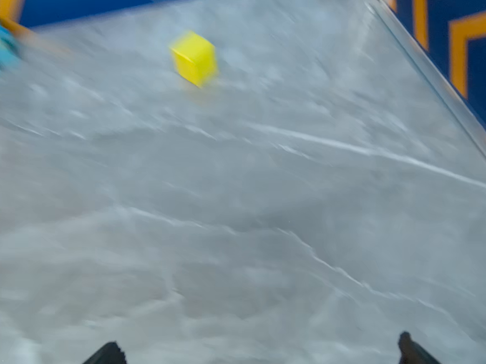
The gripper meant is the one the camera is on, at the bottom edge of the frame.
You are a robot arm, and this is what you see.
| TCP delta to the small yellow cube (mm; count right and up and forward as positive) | -68, +86, +238 |
